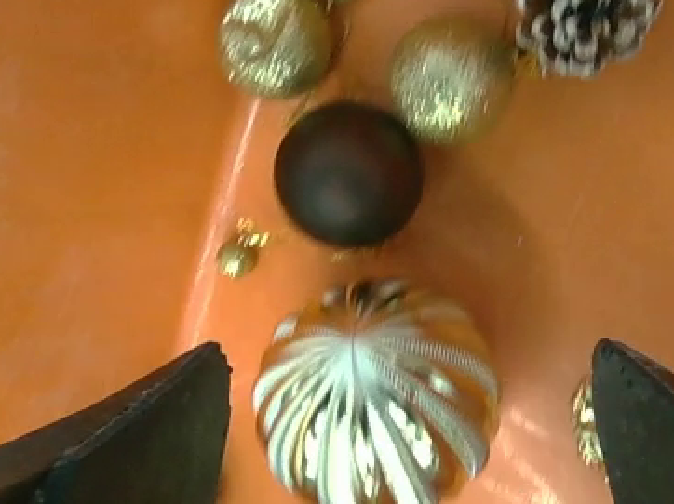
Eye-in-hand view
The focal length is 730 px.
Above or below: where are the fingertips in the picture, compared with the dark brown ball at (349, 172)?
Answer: Below.
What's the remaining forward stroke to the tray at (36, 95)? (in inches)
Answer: 3.4 in.
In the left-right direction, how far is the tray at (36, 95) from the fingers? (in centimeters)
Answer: 10.4 cm left.
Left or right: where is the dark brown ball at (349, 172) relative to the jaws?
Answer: Left.
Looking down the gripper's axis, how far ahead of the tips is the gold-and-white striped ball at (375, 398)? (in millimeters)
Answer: 19 mm.
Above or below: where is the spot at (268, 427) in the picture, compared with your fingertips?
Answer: Below.
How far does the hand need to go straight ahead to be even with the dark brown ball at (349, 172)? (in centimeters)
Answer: 7.9 cm.
